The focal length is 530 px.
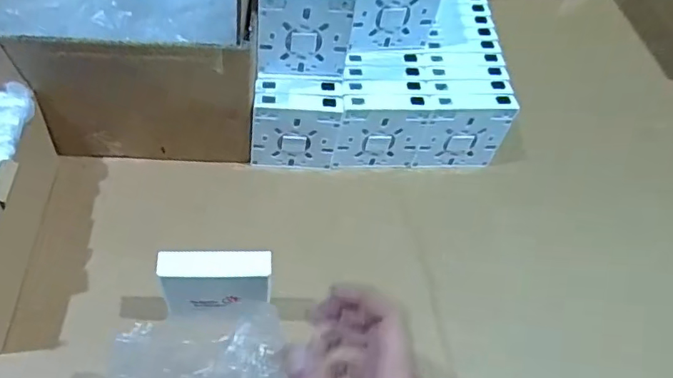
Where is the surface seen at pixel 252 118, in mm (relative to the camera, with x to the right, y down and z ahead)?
(-82, -68, 505)

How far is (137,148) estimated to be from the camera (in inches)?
21.00

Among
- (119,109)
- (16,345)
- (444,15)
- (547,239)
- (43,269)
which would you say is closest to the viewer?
(16,345)

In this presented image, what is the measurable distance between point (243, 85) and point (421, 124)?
182mm

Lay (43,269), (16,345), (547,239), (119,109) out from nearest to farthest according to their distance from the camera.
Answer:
(16,345) < (43,269) < (119,109) < (547,239)

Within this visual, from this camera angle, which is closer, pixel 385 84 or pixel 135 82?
pixel 135 82

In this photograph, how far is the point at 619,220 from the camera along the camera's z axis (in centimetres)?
64.6

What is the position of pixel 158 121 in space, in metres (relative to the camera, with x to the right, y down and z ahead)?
(-0.179, -0.068, 0.512)

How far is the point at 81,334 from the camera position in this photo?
0.419 m

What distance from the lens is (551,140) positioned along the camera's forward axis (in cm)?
69.2

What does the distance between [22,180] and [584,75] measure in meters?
0.669

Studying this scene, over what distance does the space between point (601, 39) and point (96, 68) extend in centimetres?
64.7

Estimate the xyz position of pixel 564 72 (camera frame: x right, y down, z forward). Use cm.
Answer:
(28.1, -14.6, 72.1)

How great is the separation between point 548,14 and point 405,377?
2.138ft

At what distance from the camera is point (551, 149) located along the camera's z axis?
690mm

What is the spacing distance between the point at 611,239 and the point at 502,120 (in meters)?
0.213

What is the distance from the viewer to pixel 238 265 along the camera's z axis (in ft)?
1.272

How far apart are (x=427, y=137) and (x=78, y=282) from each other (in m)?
0.368

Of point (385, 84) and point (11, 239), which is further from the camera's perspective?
point (385, 84)

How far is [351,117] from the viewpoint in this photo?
0.522 m

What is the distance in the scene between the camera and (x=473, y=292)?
57.5 centimetres

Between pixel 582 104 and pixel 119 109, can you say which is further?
pixel 582 104

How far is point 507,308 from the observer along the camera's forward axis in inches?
22.84
